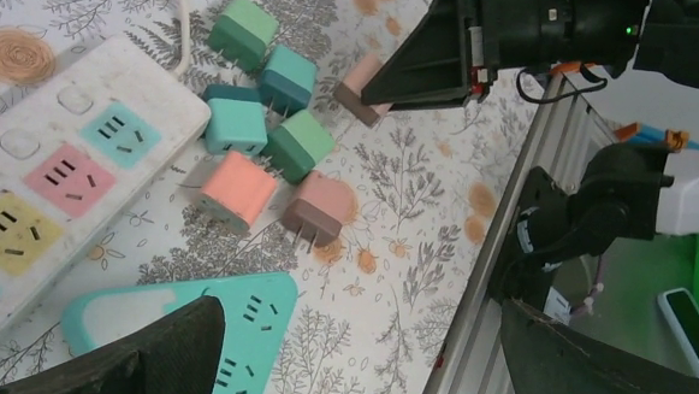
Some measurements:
Operator: To tow the plug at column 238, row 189 over to the power strip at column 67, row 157, which way should the robot drag it, right or left?
Robot: left
Operator: Which horizontal direction in the image must a gripper holding the power strip go to deliver it to the plug, left or right?
Robot: right
